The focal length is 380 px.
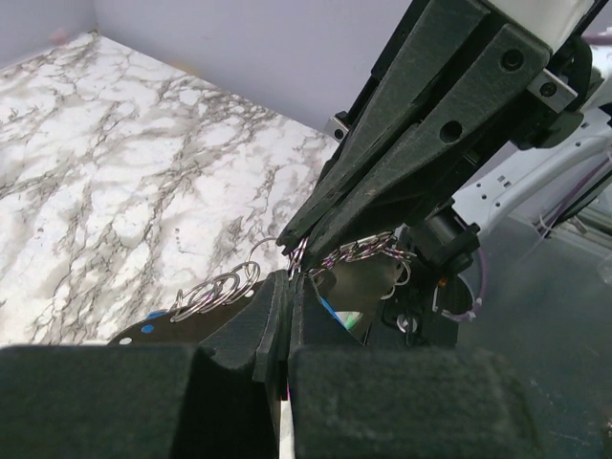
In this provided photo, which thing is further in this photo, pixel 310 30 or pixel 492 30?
pixel 310 30

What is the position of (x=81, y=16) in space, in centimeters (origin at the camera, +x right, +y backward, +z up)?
(-47.0, -76.6, 44.9)

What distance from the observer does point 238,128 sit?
2.336 feet

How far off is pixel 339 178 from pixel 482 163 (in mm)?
78

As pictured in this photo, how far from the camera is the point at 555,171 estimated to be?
0.440 metres

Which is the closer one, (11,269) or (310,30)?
(11,269)

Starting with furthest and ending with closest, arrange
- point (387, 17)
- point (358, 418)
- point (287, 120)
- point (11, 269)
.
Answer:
point (287, 120), point (387, 17), point (11, 269), point (358, 418)

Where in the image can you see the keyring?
(297, 259)

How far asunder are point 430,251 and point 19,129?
2.090ft

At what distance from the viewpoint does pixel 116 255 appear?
0.483 meters

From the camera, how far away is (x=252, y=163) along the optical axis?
660 mm

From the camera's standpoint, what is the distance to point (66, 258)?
1.518 ft

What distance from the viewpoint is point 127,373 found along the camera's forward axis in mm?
32

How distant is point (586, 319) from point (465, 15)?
2.239 ft

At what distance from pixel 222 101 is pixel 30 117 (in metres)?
0.324

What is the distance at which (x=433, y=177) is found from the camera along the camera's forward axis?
0.582 feet

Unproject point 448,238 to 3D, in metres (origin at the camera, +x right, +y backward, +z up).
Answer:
(0.174, -0.470, -0.006)

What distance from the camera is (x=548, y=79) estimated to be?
151mm
